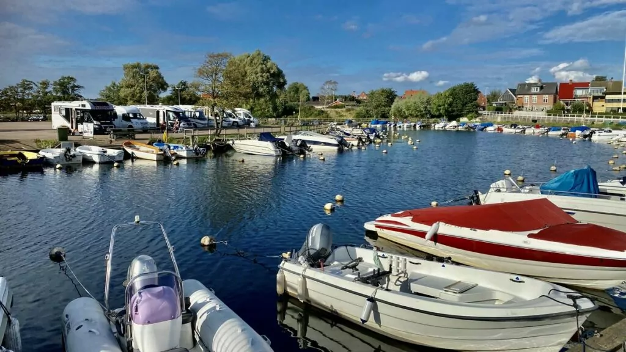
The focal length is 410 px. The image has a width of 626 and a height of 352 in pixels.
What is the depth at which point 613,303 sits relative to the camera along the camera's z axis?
11.3 meters

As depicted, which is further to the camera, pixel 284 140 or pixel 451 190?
pixel 284 140

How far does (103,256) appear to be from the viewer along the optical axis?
1449 cm

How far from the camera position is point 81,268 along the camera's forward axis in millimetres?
13484

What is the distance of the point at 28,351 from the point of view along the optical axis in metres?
8.95

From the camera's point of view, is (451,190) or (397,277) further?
(451,190)

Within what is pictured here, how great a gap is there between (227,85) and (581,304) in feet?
150

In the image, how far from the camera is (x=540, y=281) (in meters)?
9.41

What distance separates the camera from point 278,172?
33.5m

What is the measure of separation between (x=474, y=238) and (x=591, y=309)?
5.14 metres

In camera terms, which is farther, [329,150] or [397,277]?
[329,150]

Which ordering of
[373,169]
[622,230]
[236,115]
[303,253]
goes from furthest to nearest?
[236,115] → [373,169] → [622,230] → [303,253]

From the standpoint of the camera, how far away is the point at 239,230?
58.7ft

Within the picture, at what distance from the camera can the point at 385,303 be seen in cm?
911

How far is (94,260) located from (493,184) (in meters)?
17.6

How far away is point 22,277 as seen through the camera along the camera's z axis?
12844 mm

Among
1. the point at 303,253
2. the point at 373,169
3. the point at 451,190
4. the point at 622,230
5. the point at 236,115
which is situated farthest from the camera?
the point at 236,115

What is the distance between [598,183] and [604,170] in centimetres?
1829

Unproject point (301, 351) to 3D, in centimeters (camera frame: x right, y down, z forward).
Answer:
(-26, 399, 939)

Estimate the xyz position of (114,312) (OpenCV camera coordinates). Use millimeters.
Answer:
(-4205, 2887, 8734)

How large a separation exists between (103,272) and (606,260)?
14.7 m

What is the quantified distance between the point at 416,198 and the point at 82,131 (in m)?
38.7

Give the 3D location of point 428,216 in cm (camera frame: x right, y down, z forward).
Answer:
(408, 143, 1455)
